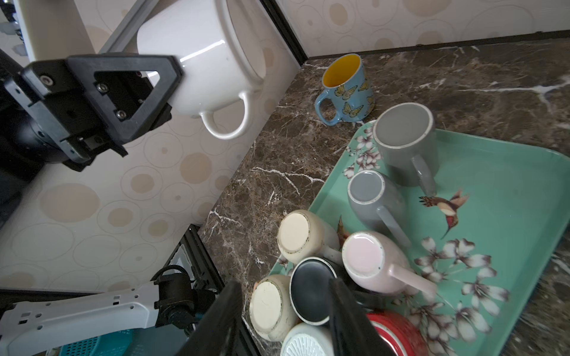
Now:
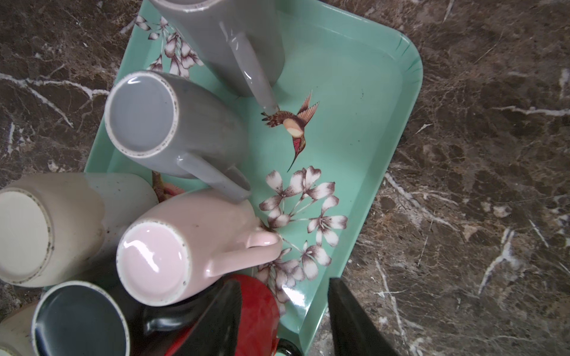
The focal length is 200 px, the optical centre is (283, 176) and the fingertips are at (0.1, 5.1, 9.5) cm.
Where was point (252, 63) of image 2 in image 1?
[423, 168]
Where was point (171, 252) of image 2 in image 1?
[373, 250]
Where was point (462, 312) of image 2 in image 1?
out of view
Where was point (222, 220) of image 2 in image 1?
[395, 249]
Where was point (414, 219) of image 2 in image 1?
out of view
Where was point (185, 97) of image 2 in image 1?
[386, 181]
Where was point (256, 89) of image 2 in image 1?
[424, 180]
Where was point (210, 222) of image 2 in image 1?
[391, 246]
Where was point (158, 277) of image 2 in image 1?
[364, 262]
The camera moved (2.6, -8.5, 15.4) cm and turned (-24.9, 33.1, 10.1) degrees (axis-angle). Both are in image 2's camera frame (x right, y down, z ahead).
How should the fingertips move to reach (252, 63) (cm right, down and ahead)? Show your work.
In image 1: (423, 168)
Lens distortion: small
With the camera's turn undone = (423, 168) rotated by (24.9, -33.1, -10.1) degrees = (286, 68)
Parallax in x = 286 − 252 = 34 px
Pixels from centre = 286 − 283 = 3 px
Depth = (focal length × move right − pixels from centre × move ahead) ÷ parallax = (200 × 2.6 − 3 × 15.4) ÷ 34 = (520 − 46.2) ÷ 34 = 473.8 ÷ 34 = 13.9 cm
Right of the camera ≈ -2.2 cm
Down from the camera ≈ -7.4 cm
From the fingertips = (right, down, depth) − fingertips = (-2.2, -7.4, 13.9) − (0.1, 5.1, 9.5) = (-2.3, -12.5, 4.4) cm
Between the fingers? no
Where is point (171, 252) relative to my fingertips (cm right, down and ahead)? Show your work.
In image 1: (373, 250)
Lens distortion: small
With the camera's turn undone = (373, 250) rotated by (24.9, -33.1, -10.1) degrees = (252, 151)
Parallax in y = 151 − 252 = -101 px
Pixels from centre = 151 − 176 = -25 px
Depth = (focal length × move down − pixels from centre × move ahead) ÷ parallax = (200 × (-8.5) − (-25) × 15.4) ÷ (-101) = (-1700 − (-385)) ÷ (-101) = -1315 ÷ (-101) = 13.0 cm
Right of the camera ≈ -7.3 cm
Down from the camera ≈ 4.6 cm
From the fingertips = (right, down, depth) − fingertips = (-7.3, 4.6, 13.0) − (0.1, 5.1, 9.5) = (-7.4, -0.5, 3.5) cm
Between the fingers? no
